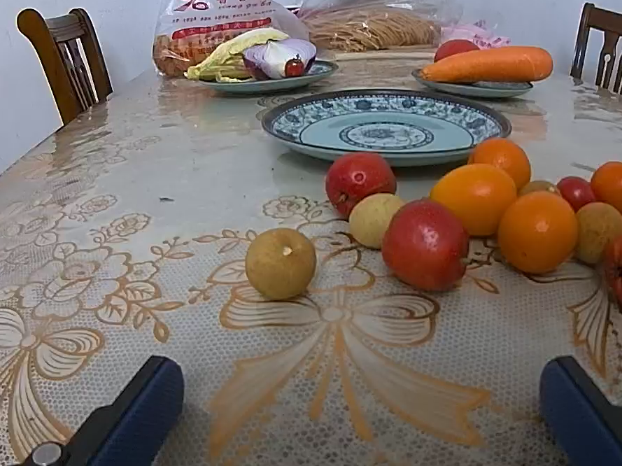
Edge to edge, the red apple at (426,237) spans 0.029 meters.
Comparing how far the blue-patterned plate at (406,126) and the carrot at (504,64) are from the camera, the nearer is the blue-patterned plate.
In the real scene, the carrot at (504,64) and the red apple at (426,237) are separated by 0.382 meters, point to point.
